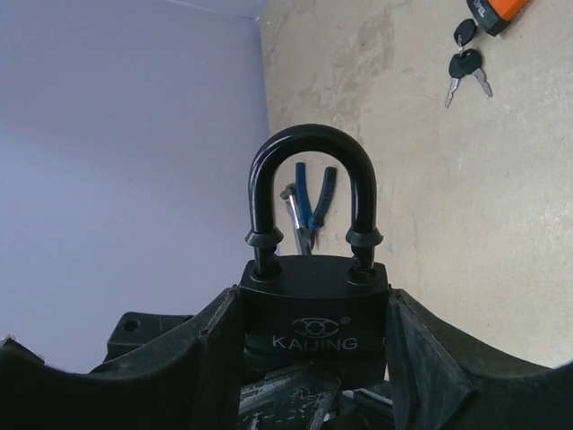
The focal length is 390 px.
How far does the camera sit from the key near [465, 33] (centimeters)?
37.5 cm, roughly.
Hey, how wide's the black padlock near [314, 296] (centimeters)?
Roughly 4.1 cm.
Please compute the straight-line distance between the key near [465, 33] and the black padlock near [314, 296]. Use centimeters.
Best guess: 34.9 cm.
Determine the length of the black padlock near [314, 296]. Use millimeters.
Roughly 80 mm.
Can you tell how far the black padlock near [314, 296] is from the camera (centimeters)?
I'd estimate 13.0 cm.
